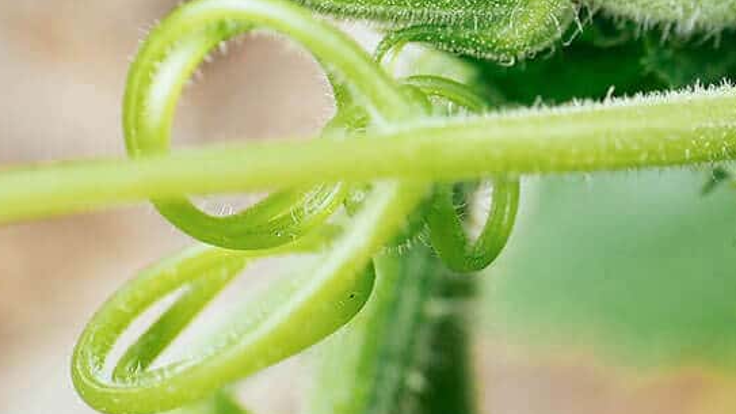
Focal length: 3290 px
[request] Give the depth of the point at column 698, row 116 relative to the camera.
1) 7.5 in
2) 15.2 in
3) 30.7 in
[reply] 1
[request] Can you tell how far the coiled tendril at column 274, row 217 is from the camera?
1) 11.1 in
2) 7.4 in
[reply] 2
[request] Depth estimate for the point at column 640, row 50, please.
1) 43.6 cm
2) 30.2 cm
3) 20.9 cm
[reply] 3
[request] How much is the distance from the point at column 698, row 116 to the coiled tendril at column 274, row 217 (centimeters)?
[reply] 2.5 cm
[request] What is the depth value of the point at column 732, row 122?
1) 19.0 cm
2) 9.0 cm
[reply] 1
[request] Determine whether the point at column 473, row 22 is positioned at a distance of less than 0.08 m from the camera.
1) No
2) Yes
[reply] 1
